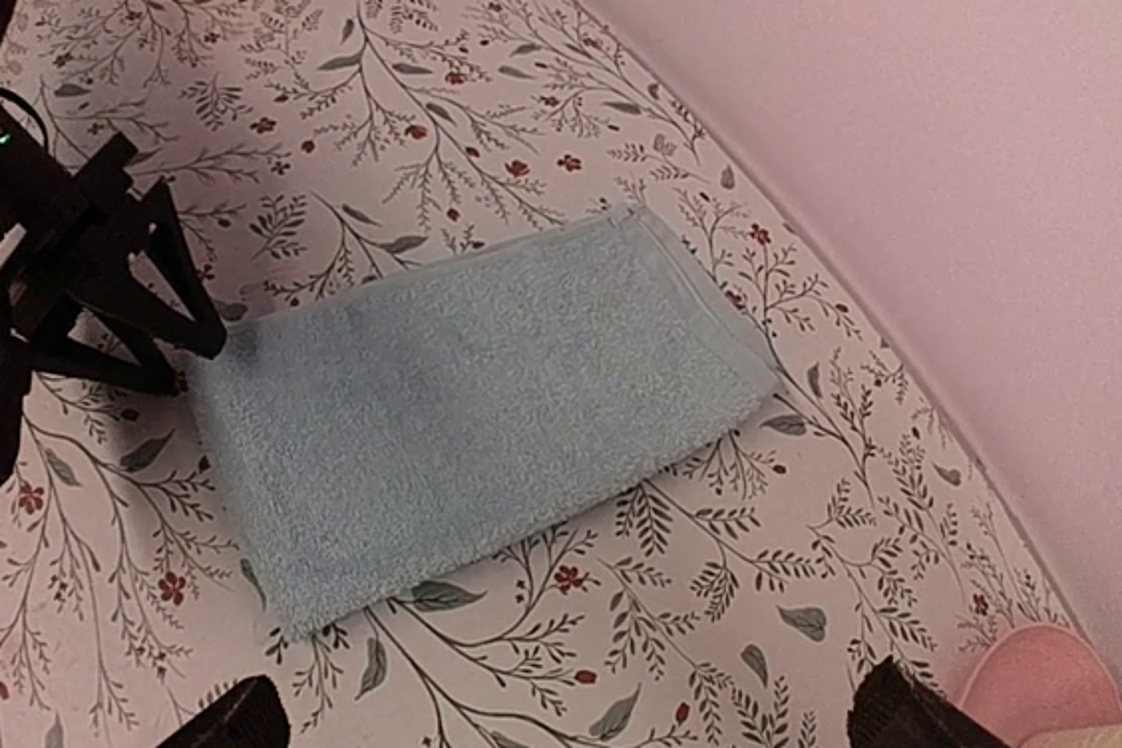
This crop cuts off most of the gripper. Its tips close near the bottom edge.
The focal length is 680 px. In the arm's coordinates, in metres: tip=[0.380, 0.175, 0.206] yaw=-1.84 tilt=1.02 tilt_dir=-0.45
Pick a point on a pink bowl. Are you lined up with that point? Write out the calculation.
Pink bowl: pixel (1037, 685)
Where the gripper would land if it went straight down: (445, 738)
Error right in the picture ≈ 0.363 m
Error up in the picture ≈ -0.007 m, after correcting for the viewing angle (in raw pixels, the point is above the landing spot)
Picture right, in the arm's axes = (cos(yaw), sin(yaw)) = (cos(-1.84), sin(-1.84)) = (-0.266, -0.964)
Picture up, in the arm's axes = (-sin(yaw), cos(yaw)) = (0.964, -0.266)
Move = error right * picture right + error up * picture up = 0.363 * (-0.266, -0.964) + (-0.007) * (0.964, -0.266) = (-0.103, -0.348) m
Target = tip + move = (0.380, 0.175) + (-0.103, -0.348) = (0.277, -0.173) m
Length of the move = sqrt((-0.103)^2 + (-0.348)^2) = 0.363 m
Lined up (within 0.02 m)? 0.363 >= 0.02, so no
